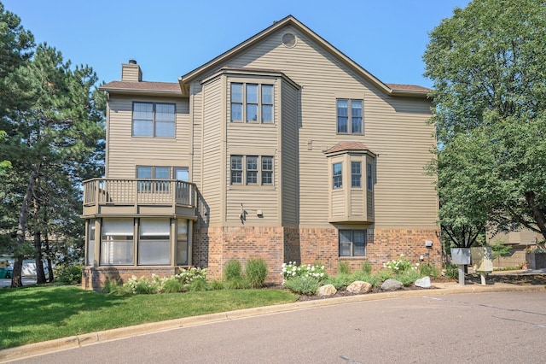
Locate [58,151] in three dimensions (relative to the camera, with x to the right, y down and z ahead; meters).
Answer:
(-10.15, -1.43, 21.97)

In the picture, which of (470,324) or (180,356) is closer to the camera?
(180,356)

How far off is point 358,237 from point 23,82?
1519cm

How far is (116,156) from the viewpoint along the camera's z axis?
1933cm

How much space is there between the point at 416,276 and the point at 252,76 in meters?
9.82

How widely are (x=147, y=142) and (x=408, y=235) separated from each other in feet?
39.2

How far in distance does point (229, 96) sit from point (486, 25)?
422 inches

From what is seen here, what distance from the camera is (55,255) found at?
94.0 ft

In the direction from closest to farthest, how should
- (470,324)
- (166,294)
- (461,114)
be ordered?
(470,324), (166,294), (461,114)

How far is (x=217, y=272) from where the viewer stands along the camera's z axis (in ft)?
58.1

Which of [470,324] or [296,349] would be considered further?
[470,324]

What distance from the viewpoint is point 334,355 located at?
725cm

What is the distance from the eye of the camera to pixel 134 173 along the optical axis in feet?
63.5

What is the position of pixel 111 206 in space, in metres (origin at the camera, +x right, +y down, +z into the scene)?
(-5.92, 0.89, 17.02)

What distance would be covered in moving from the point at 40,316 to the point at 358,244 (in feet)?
42.2

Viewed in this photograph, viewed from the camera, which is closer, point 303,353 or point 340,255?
point 303,353

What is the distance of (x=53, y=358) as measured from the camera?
7.74 m

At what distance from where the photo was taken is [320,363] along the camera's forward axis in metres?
6.81

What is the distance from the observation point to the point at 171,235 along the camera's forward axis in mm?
17422

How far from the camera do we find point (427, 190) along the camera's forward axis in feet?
68.3

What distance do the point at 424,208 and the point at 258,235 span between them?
311 inches

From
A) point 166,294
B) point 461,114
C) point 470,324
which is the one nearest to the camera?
point 470,324

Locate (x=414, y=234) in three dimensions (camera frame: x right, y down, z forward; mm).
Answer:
(6209, 2307, 20422)
